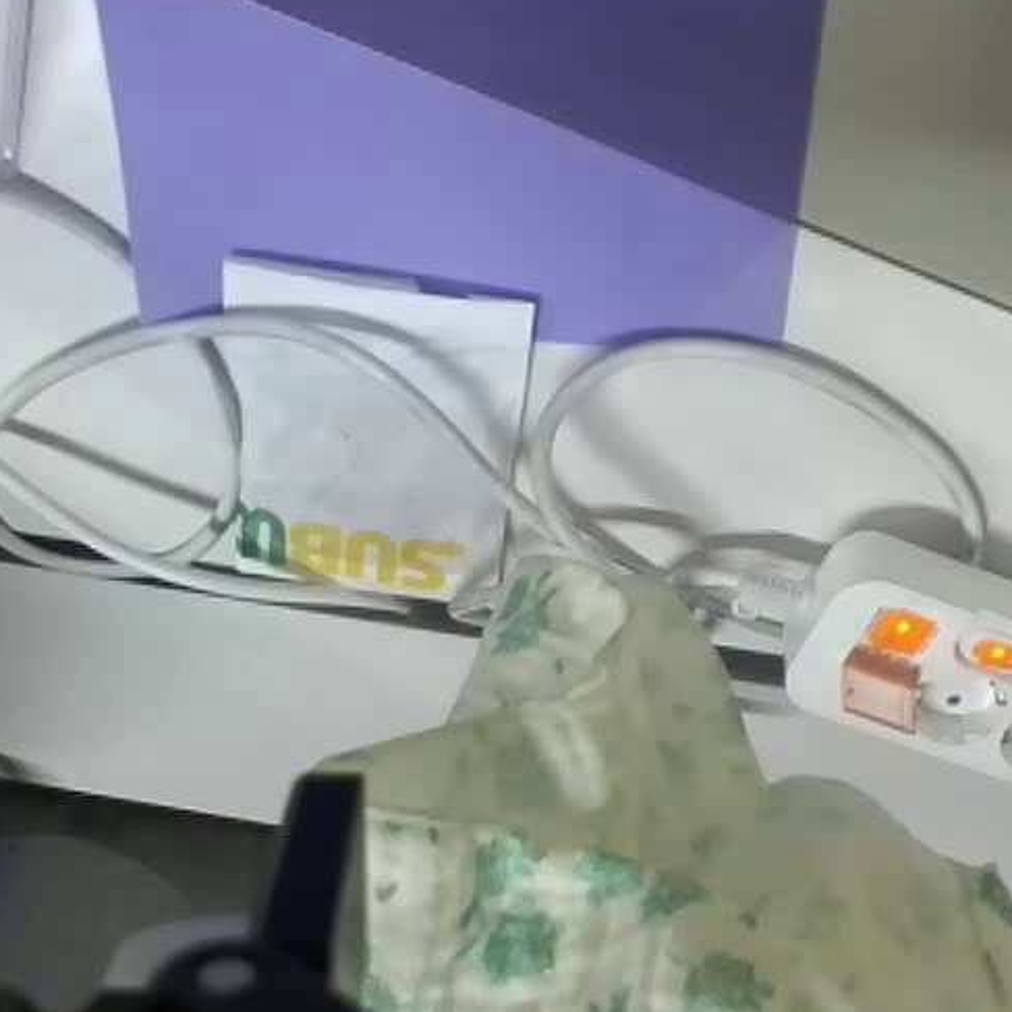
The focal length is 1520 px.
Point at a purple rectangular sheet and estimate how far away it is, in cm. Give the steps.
Pixel: (494, 110)
Edges: (119, 125), (807, 125)
Apparent size = 807 - 119 = 688 px
True size ≈ 25.7 cm
Depth = focal length · true size / apparent size = 1520 · 25.7 / 688 = 56.8 cm
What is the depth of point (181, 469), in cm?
67.3
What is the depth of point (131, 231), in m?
0.606
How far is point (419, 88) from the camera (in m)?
0.553
